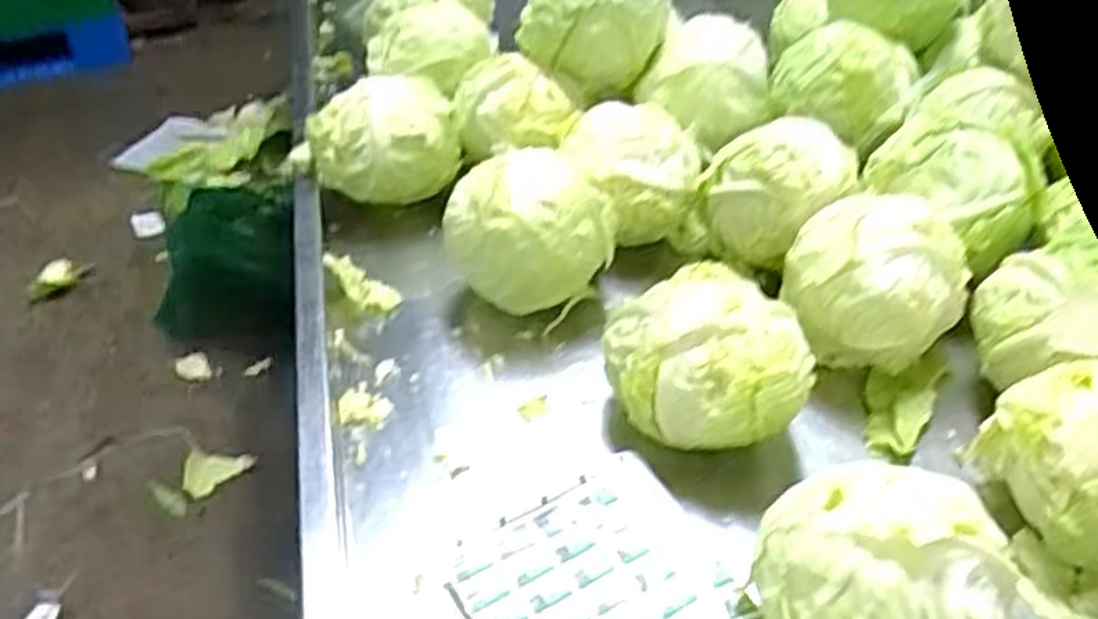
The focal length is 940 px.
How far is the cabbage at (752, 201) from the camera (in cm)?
75.9
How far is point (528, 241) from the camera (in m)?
0.66
